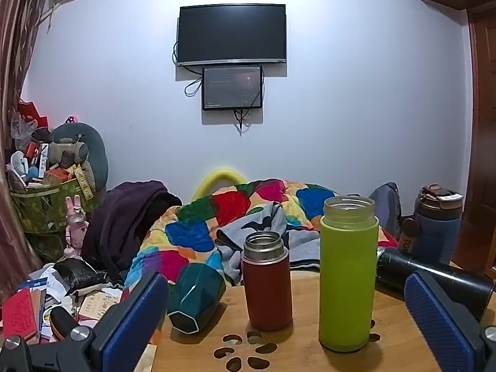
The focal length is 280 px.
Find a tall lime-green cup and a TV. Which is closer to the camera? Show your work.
Tall lime-green cup: pixel (347, 222), depth ~ 27.0 cm
TV: pixel (212, 33), depth ~ 165.5 cm
Comparison: 27.0 < 165.5
Answer: tall lime-green cup
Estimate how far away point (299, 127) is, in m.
2.001
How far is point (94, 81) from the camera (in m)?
1.605
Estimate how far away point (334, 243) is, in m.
0.274
